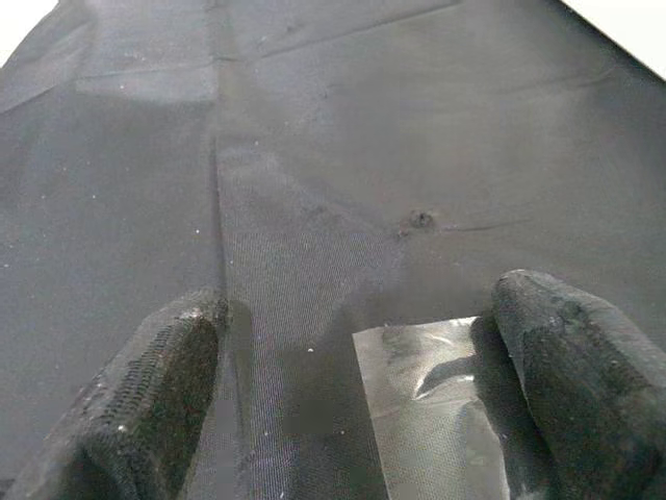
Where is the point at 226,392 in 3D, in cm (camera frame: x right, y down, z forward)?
(-2.7, 3.4, 10.2)

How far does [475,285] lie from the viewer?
114 millimetres

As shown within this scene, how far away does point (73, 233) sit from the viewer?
14.6 centimetres

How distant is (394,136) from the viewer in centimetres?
15.0

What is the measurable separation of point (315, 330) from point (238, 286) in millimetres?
27

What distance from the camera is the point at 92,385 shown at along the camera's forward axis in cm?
6.6

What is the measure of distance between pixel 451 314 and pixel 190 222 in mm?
85

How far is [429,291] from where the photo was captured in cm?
11.4

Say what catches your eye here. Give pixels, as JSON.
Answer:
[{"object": "clear plastic bag", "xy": [427, 407]}]

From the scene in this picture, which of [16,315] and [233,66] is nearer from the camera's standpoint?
[16,315]

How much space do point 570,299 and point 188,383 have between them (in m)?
0.072

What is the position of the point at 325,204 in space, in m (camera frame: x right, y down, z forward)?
(-0.004, -0.014, 0.132)

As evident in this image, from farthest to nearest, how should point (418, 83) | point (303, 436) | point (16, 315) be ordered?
point (418, 83) → point (16, 315) → point (303, 436)

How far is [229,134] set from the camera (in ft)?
0.533

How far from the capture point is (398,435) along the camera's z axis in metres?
0.098

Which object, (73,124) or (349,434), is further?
(73,124)

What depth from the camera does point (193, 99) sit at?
7.11 inches
